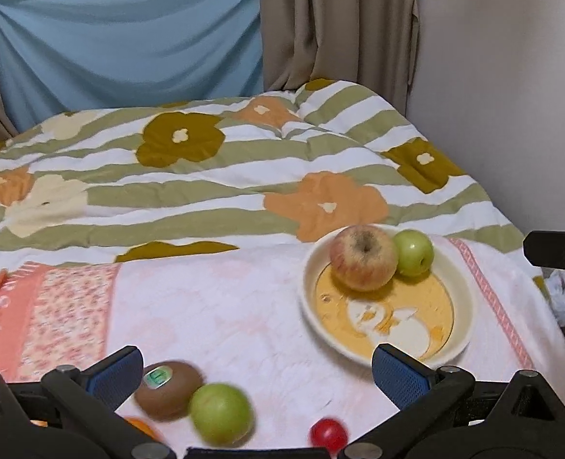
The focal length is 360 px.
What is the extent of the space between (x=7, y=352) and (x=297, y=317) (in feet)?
1.107

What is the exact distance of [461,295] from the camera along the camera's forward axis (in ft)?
1.222

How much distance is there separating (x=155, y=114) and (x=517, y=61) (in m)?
1.130

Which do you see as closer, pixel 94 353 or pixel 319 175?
pixel 94 353

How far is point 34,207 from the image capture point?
78.1cm

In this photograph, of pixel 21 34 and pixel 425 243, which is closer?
pixel 425 243

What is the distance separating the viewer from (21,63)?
1.114 m

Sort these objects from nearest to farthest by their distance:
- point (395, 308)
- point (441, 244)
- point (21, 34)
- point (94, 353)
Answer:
point (94, 353) → point (395, 308) → point (441, 244) → point (21, 34)

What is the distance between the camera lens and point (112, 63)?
1.269 meters

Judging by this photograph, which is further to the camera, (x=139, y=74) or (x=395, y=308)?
(x=139, y=74)

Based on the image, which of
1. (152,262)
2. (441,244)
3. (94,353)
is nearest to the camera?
(94,353)

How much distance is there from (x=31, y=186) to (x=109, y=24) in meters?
0.785

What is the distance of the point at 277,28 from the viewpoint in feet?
3.861

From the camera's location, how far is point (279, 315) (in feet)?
1.223

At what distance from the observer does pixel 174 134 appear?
0.978m

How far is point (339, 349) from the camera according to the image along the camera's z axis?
12.00 inches

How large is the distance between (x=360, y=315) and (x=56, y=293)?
0.361 m

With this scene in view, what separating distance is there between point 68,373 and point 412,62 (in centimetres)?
158.3

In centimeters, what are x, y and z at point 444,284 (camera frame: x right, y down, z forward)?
(19.6, 6.1, 39.9)

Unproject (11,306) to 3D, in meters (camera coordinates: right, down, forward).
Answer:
(-0.335, 0.088, 0.349)

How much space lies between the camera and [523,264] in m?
0.664

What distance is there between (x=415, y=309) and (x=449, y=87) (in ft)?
3.712

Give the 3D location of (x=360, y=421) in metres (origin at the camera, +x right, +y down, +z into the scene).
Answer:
(0.072, 0.169, 0.285)
